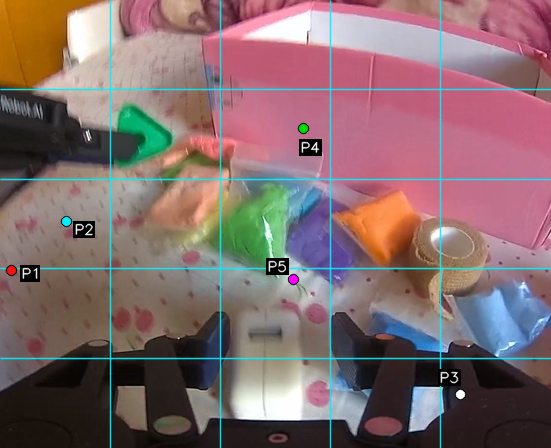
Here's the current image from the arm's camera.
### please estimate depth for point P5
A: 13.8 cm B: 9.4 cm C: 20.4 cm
C

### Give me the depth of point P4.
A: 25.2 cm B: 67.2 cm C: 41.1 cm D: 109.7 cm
A

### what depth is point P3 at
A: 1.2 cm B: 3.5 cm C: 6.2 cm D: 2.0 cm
C

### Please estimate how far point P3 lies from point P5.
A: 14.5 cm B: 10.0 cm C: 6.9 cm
A

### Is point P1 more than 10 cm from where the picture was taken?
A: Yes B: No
A

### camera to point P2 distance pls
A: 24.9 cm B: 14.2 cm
A

